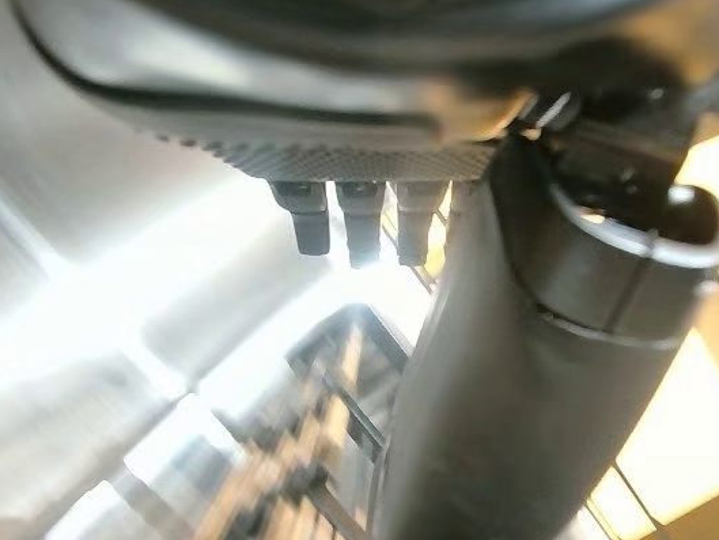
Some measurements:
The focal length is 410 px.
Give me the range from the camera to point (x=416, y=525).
~7.2 cm
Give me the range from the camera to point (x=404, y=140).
~6.3 cm
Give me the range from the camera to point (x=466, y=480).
~6.4 cm
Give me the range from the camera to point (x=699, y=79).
~5.0 cm
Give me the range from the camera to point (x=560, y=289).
~4.8 cm
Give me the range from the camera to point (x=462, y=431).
~6.2 cm
